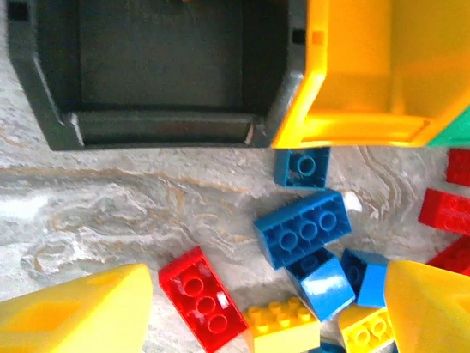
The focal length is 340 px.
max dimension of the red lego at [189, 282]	66 mm
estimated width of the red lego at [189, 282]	31 mm
